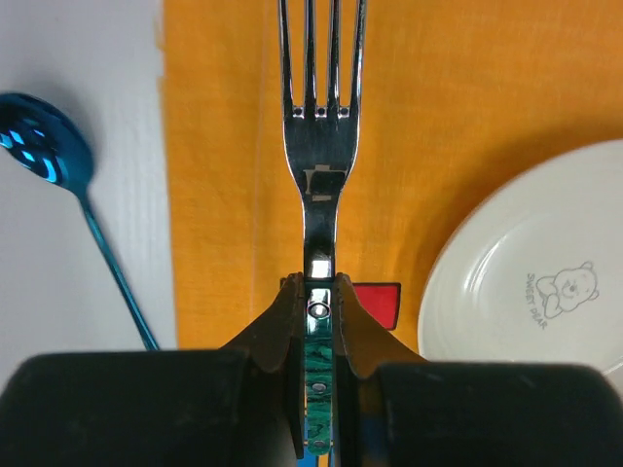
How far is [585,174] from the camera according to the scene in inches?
7.86

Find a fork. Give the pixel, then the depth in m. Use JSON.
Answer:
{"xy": [320, 156], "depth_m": 0.124}

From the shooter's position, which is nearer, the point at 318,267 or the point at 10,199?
the point at 318,267

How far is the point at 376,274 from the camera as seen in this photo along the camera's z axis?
230mm

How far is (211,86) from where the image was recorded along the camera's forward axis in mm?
187

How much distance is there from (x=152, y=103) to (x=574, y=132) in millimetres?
222

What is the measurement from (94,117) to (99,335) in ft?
0.444

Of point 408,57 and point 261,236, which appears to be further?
point 261,236

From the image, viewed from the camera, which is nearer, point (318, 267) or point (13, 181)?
point (318, 267)

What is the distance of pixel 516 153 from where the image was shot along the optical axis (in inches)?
8.07

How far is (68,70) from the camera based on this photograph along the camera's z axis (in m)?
0.183

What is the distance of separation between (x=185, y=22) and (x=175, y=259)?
4.87 inches

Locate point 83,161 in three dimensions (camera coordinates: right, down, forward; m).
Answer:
(-0.117, -0.036, 0.190)

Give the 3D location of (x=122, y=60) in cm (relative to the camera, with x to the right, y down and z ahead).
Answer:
(-9.4, -8.4, 18.2)

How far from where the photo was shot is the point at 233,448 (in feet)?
0.138

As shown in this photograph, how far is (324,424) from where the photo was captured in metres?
0.130

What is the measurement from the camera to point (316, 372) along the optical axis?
0.420ft

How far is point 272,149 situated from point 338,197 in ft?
0.270
